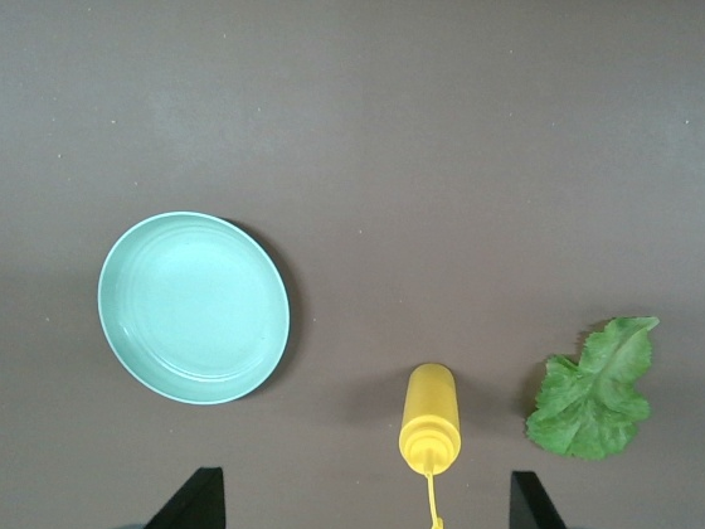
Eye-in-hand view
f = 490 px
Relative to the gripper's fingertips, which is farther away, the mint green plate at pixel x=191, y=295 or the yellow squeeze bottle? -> The mint green plate.
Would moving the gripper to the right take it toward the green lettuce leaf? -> Yep.
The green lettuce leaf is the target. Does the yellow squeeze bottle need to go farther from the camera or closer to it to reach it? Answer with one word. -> Farther.
